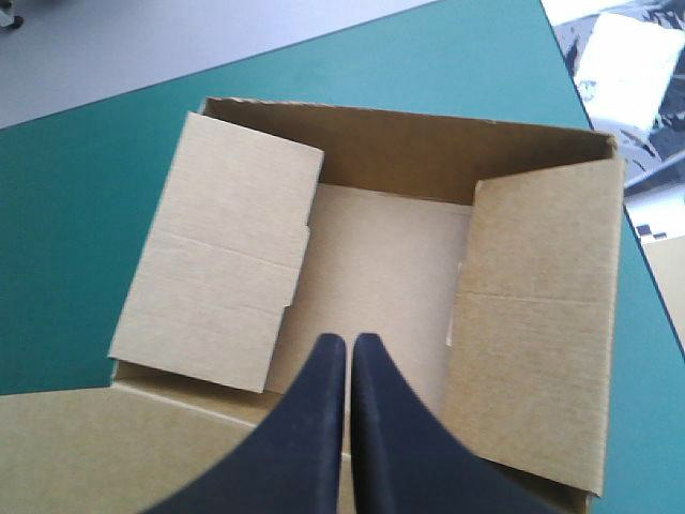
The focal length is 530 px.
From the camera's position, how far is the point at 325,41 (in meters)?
0.52

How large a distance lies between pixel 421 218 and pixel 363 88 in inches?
6.07

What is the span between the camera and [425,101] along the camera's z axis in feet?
1.55

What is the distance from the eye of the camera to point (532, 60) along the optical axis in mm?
463

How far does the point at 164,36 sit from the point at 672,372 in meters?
0.56

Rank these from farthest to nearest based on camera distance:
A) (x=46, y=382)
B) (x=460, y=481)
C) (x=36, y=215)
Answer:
(x=36, y=215) → (x=46, y=382) → (x=460, y=481)

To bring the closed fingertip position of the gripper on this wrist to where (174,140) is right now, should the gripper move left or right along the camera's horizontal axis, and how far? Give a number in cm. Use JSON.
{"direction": "left", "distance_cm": 16.6}

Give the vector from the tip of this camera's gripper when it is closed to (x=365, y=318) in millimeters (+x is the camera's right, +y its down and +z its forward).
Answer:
(17, 32, 269)

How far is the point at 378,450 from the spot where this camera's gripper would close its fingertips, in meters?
0.05

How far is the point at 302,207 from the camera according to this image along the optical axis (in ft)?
1.08

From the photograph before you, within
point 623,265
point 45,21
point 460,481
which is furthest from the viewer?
point 45,21

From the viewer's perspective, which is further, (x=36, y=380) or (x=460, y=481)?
(x=36, y=380)

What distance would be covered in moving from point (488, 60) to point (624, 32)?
113mm

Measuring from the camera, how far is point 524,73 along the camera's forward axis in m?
0.46

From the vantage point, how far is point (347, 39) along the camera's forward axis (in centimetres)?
51.7

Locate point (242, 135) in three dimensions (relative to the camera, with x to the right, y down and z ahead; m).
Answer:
(-0.063, -0.062, 0.338)

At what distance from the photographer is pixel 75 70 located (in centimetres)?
59.6

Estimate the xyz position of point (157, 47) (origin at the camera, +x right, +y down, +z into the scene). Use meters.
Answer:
(-0.199, -0.200, 0.579)

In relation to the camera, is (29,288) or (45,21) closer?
(29,288)

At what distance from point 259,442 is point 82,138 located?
55.8cm

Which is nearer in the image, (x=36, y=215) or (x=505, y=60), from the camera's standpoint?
(x=505, y=60)

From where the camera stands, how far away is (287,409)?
86 millimetres

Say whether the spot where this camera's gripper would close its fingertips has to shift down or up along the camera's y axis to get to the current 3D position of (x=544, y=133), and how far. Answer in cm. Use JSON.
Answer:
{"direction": "up", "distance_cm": 8.9}

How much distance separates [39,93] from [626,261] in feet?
2.00

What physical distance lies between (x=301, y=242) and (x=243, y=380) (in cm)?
8.7

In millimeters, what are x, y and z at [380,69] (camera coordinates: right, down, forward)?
(37, -152, 496)

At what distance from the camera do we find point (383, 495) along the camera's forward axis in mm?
63
